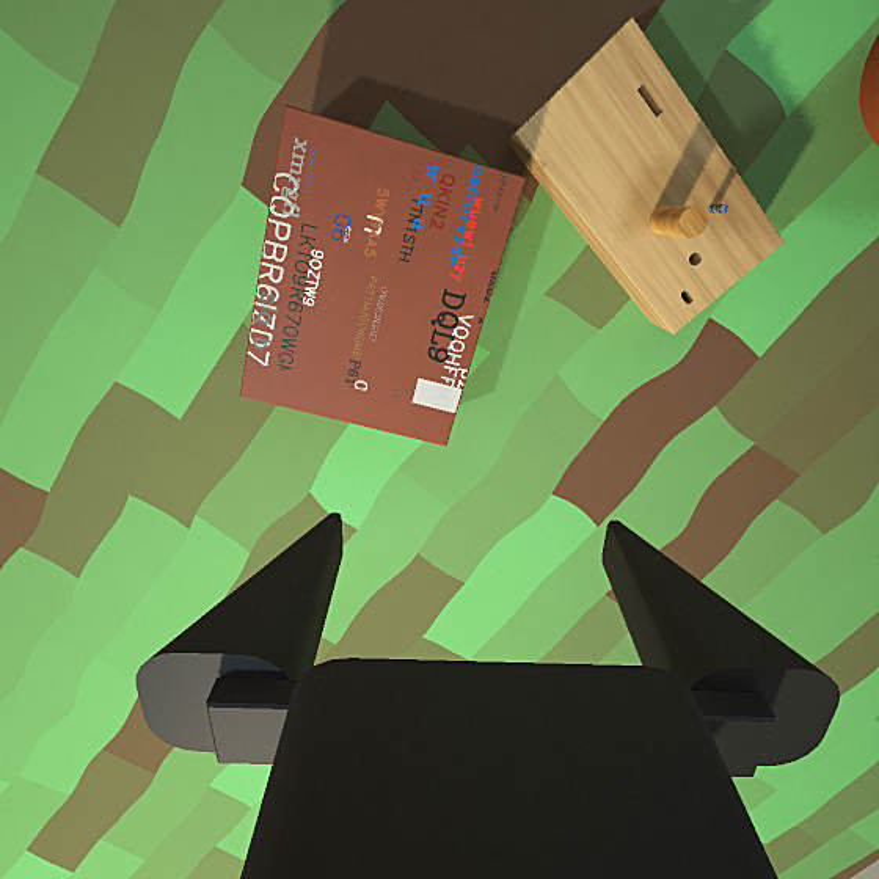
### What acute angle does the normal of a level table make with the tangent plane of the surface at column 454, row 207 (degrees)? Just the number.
90

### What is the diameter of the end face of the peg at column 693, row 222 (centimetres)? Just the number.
1.4

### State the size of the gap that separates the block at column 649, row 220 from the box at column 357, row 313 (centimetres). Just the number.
1.3

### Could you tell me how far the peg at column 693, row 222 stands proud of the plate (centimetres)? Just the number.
4.1

